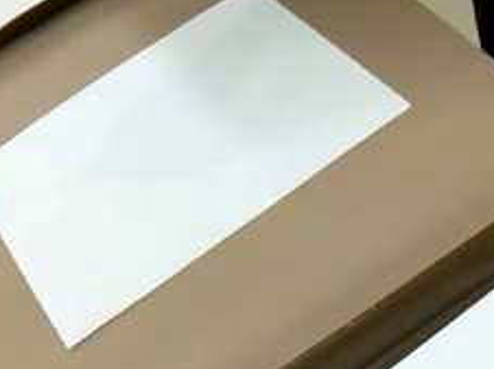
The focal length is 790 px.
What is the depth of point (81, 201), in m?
0.572
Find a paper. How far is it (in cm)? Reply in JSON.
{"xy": [171, 151], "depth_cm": 58.1}
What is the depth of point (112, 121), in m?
0.609
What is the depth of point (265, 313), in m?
0.493
